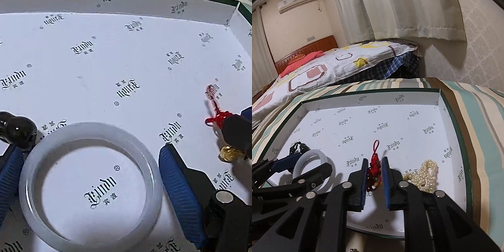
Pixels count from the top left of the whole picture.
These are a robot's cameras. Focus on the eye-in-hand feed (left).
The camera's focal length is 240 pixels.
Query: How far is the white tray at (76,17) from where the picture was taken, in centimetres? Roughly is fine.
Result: 19 centimetres
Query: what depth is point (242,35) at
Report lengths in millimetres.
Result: 237 millimetres
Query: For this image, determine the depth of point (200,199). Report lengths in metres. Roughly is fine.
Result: 0.08 metres
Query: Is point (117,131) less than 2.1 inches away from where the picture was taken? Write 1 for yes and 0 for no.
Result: 0
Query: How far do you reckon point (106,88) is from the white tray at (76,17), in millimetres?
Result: 80 millimetres
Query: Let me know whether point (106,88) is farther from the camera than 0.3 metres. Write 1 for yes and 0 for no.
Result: 0
